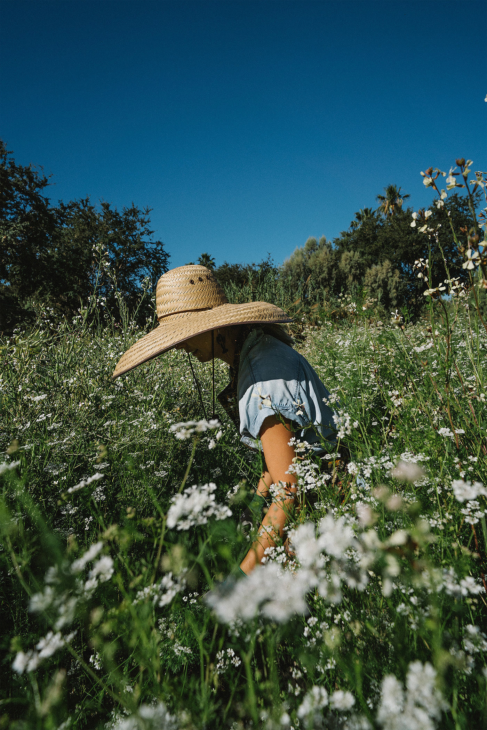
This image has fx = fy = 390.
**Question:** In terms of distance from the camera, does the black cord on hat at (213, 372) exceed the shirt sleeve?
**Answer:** Yes.

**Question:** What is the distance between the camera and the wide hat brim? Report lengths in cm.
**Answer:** Around 99.0 cm.

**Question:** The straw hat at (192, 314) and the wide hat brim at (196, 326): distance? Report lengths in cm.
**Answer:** Around 15.0 cm.

